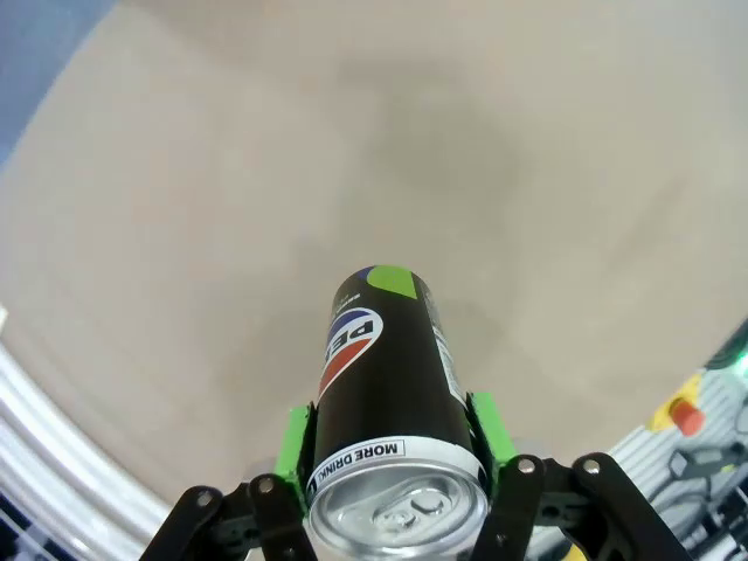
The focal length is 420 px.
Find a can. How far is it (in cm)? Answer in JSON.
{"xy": [399, 476], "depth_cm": 10.2}
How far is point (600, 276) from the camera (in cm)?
29.9
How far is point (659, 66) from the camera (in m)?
0.244
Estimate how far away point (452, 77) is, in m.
0.255
